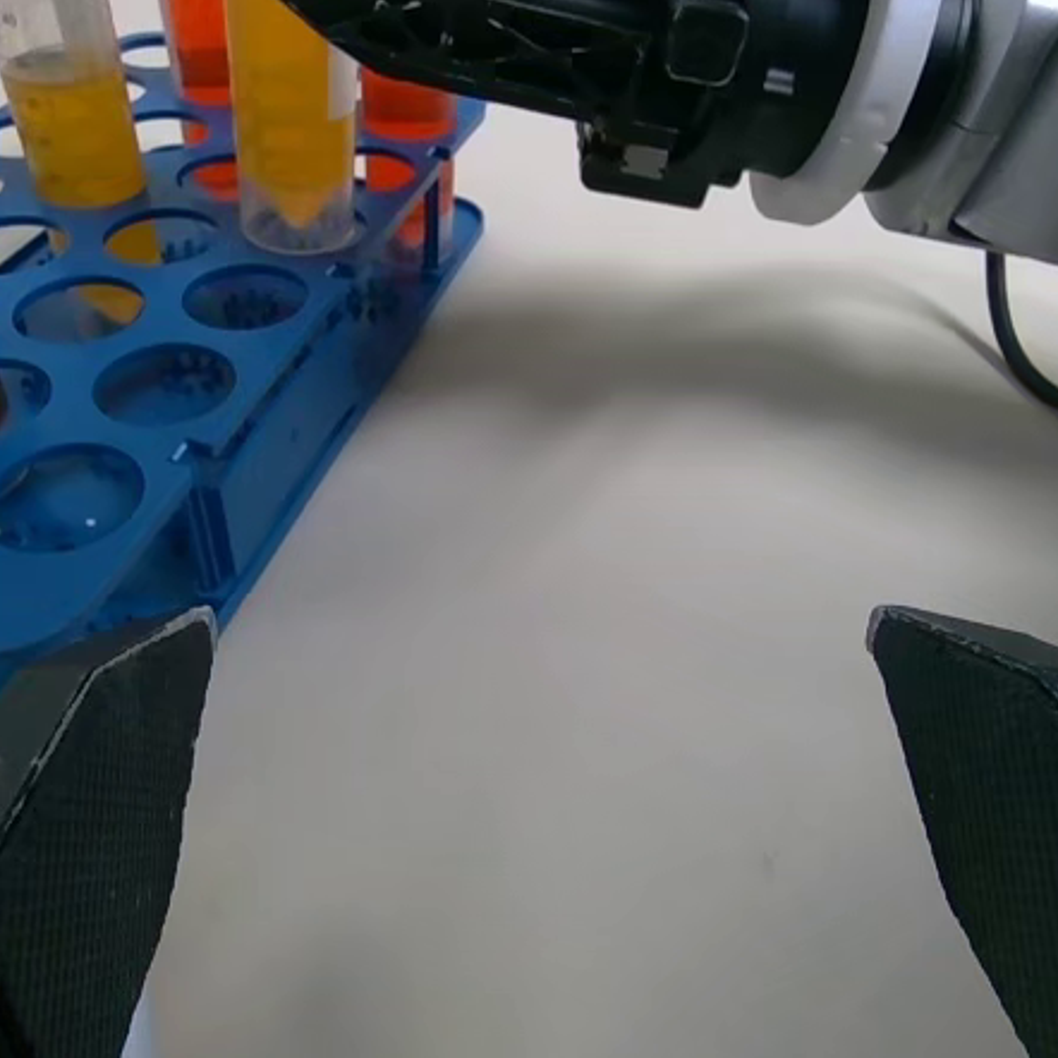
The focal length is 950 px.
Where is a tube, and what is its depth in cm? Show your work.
Position in the image: (295, 82)
Endpoints: (235, 117), (353, 117)
Span in the image = 353 - 235 = 118 px
Real span ≈ 2.7 cm
Distance from the camera = focal length * real span / span in the image = 950 * 2.7 / 118 = 21.7 cm
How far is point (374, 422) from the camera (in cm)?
25.7
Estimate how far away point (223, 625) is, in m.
0.206
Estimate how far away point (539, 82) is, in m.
0.183
